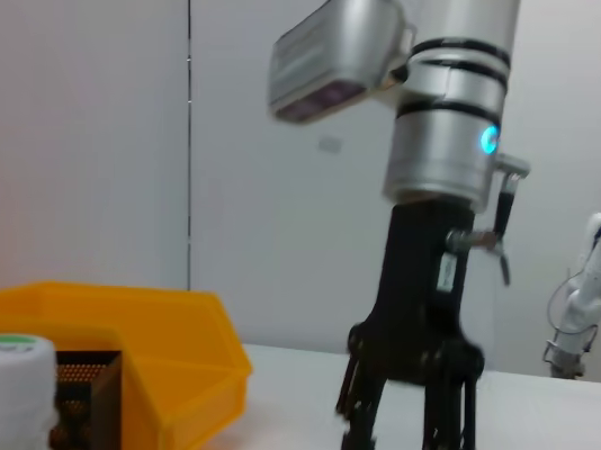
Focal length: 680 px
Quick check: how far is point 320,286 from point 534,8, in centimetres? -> 181.1
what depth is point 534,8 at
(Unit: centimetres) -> 233.3
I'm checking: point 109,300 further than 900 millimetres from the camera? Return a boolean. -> False
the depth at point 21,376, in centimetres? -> 15.2
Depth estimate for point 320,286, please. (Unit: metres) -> 0.887
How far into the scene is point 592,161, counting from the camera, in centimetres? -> 231.3
